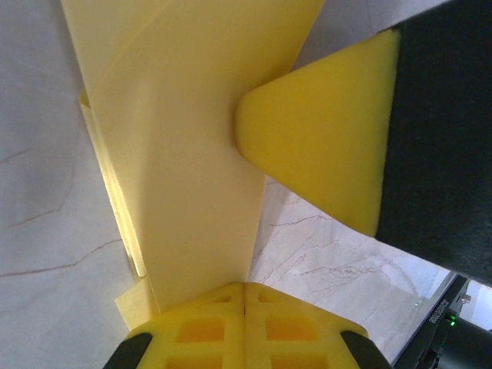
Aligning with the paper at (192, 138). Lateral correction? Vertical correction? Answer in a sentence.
The gripper is lined up with the paper at (192, 138) once it moves 1.2 centimeters left and 5.2 centimeters up.

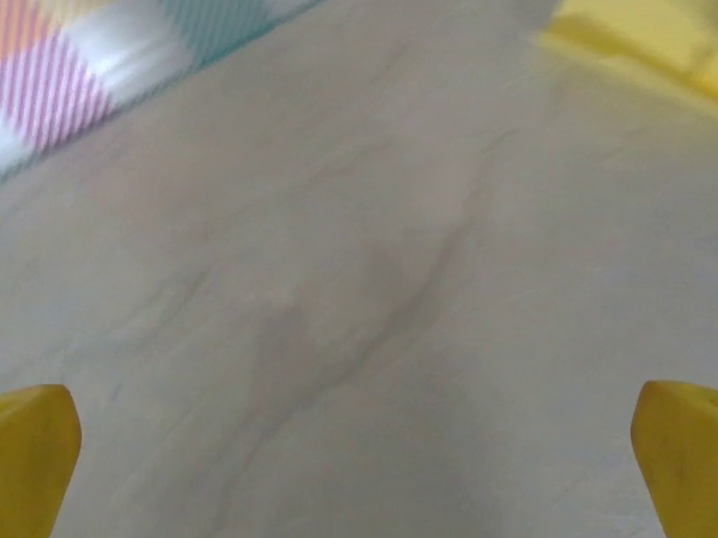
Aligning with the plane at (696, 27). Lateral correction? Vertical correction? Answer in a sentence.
The gripper is lined up with the plane at (696, 27) once it moves 18.4 centimeters right and 2.9 centimeters up.

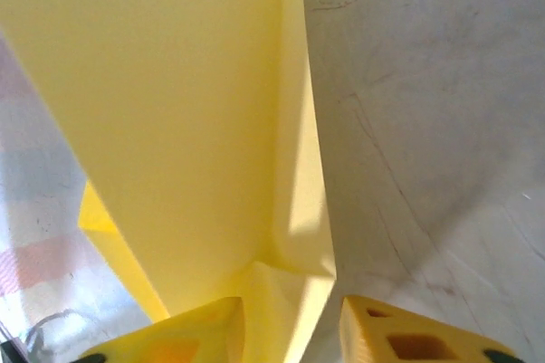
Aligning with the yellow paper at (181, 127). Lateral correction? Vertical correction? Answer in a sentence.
The gripper is lined up with the yellow paper at (181, 127) once it moves 2.9 centimeters left and 4.5 centimeters up.

